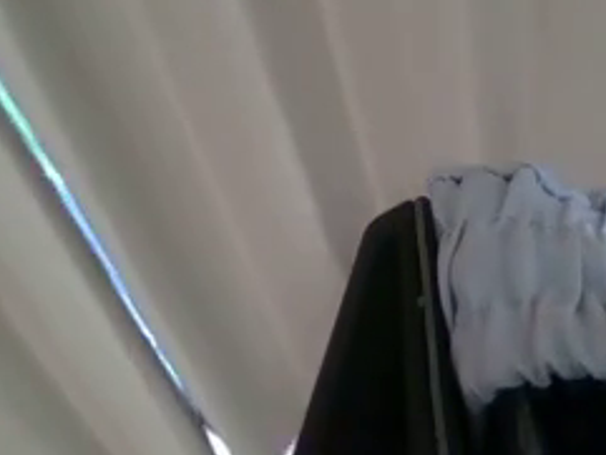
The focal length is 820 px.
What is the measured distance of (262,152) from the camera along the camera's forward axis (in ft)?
2.505

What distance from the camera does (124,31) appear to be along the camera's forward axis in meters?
0.686

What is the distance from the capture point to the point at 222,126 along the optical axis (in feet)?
2.454

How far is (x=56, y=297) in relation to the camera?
82.5cm

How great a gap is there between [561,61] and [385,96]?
7.14 inches

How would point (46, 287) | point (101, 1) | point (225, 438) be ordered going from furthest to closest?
point (225, 438), point (46, 287), point (101, 1)

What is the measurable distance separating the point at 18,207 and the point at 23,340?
0.209m

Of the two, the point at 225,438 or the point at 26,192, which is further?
the point at 225,438

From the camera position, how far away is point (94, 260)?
31.43 inches

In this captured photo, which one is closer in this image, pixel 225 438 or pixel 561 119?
pixel 561 119

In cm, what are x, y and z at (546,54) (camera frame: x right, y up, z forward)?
(23.6, 16.9, 78.7)

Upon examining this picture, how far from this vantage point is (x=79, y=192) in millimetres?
742

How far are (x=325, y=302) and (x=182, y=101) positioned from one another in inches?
11.31

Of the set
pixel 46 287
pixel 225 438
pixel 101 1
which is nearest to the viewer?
pixel 101 1

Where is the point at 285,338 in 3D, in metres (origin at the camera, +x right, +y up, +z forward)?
(-0.020, -0.127, 0.950)

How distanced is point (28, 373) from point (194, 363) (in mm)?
176

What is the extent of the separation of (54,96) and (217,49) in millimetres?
134

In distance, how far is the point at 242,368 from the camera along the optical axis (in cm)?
96.5

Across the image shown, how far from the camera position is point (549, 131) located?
84.9 cm

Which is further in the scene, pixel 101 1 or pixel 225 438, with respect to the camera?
pixel 225 438

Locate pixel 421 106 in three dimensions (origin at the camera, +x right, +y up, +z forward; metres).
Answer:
(0.112, 0.115, 0.780)

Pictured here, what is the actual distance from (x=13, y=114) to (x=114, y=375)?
0.340 metres

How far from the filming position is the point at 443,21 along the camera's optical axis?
71.4 cm
